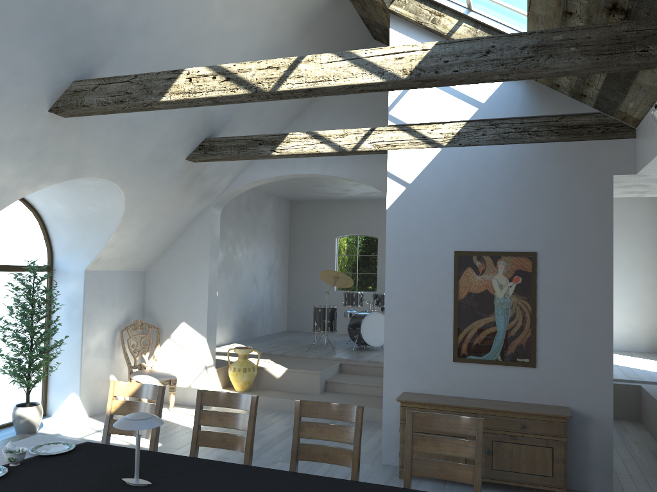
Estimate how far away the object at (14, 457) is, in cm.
316.2
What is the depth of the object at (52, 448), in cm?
341.9
